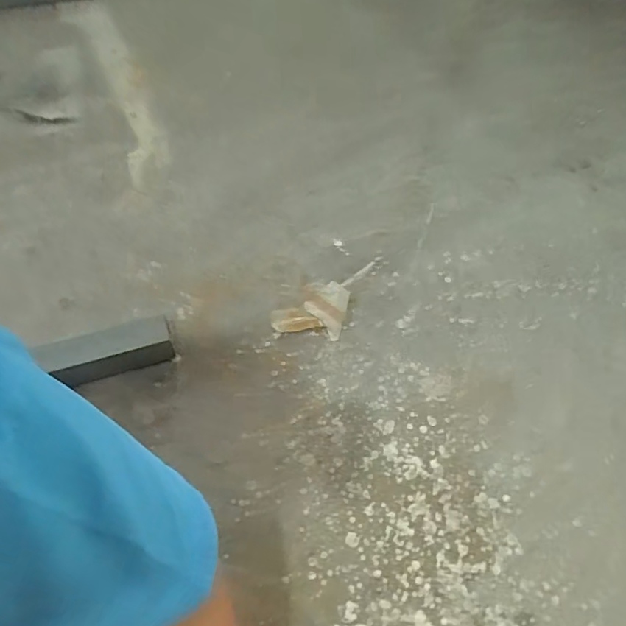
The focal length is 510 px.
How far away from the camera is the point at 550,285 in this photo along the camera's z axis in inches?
34.80

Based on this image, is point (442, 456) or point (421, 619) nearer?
point (421, 619)

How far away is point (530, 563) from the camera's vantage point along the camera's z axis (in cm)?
63.3

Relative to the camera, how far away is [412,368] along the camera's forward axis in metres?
0.788

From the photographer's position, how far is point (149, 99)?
50.01 inches

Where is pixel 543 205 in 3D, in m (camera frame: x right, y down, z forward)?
(0.447, -0.209, 0.984)

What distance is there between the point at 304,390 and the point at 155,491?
499 mm

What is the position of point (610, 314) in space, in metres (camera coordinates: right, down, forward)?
(0.496, 0.003, 0.847)

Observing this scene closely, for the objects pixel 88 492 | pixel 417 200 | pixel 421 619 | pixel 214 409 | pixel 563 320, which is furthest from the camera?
pixel 417 200

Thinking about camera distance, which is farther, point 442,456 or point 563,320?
point 563,320

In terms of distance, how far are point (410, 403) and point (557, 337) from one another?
0.275 m

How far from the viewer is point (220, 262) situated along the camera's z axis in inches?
36.06

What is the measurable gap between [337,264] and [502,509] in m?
0.470

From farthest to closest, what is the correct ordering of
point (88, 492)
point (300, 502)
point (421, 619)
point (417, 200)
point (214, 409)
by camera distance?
point (417, 200), point (214, 409), point (300, 502), point (421, 619), point (88, 492)

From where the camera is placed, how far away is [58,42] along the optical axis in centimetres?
142.7

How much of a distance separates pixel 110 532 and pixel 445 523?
53.0 centimetres

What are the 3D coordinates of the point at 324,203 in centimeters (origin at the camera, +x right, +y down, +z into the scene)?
(2.3, -21.8, 101.2)

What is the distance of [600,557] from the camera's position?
636mm

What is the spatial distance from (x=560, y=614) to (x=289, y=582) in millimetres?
324

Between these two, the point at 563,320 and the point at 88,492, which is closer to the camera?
the point at 88,492

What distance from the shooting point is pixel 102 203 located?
102.2 cm

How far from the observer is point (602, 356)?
797 mm

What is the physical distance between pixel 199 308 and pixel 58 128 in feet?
2.153
